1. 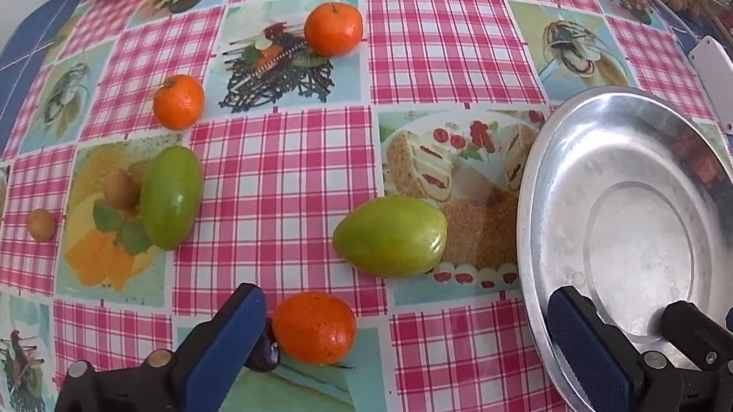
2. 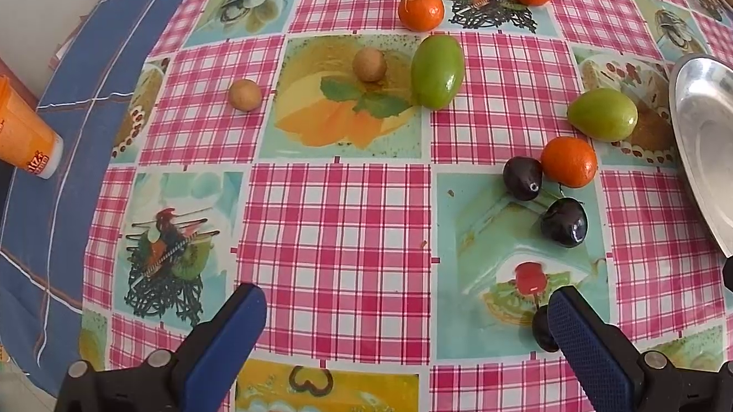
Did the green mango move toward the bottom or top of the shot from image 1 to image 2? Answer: Top
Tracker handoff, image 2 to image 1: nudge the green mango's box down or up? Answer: Down
